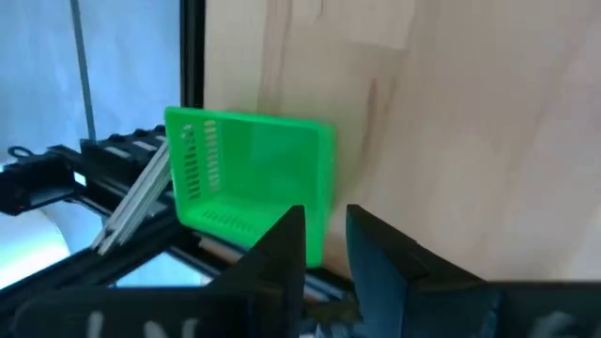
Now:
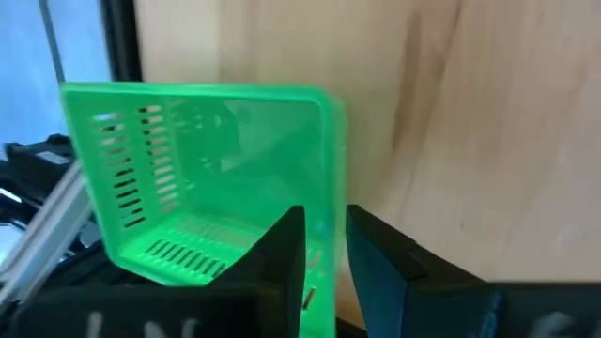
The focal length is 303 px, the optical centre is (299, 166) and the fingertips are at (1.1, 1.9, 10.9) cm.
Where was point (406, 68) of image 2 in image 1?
[369, 108]
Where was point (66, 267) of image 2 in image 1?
[148, 223]
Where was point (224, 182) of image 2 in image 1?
[252, 173]
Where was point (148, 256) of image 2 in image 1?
[204, 218]
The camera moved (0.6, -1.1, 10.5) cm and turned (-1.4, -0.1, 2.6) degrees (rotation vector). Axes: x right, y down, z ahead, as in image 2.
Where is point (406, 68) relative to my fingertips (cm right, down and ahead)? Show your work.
Same point in image 1: (369, 108)
Lens distortion: small
With the camera's turn undone = (369, 108) rotated by (1.4, 0.1, -2.6) degrees = (367, 97)
Parallax in x = 367 - 406 = -39 px
Pixels from centre = 367 - 299 = 68 px
Depth = (focal length * move right - pixels from centre * move ahead) / parallax = (303 * 0.6 - 68 * 10.5) / (-39) = (181.8 - 714) / (-39) = -532.2 / (-39) = 13.6 cm
Right of the camera = (x - centre x) * depth / focal length = (406 - 299) * 13.6 / 303 = 4.8 cm
Down from the camera = (y - centre y) * depth / focal length = (68 - 166) * 13.6 / 303 = -4.4 cm
Offset = (right, down, depth) - fingertips = (4.8, -4.4, 13.6) - (1.1, 1.9, 10.9) = (3.7, -6.3, 2.7) cm
Between the fingers? no
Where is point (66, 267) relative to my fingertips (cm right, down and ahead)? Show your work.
Same point in image 1: (148, 223)
Lens distortion: small
With the camera's turn undone = (148, 223) rotated by (1.4, 0.1, -2.6) degrees = (152, 222)
Parallax in x = 152 - 66 = 86 px
Pixels from centre = 152 - 299 = -147 px
Depth = (focal length * move right - pixels from centre * move ahead) / parallax = (303 * 0.6 - (-147) * 10.5) / 86 = (181.8 - (-1543.5)) / 86 = 1725.3 / 86 = 20.1 cm
Right of the camera: about -15.8 cm
Down from the camera: about 6.7 cm
Offset = (right, down, depth) - fingertips = (-15.8, 6.7, 20.1) - (1.1, 1.9, 10.9) = (-16.9, 4.8, 9.2) cm
Between the fingers? no
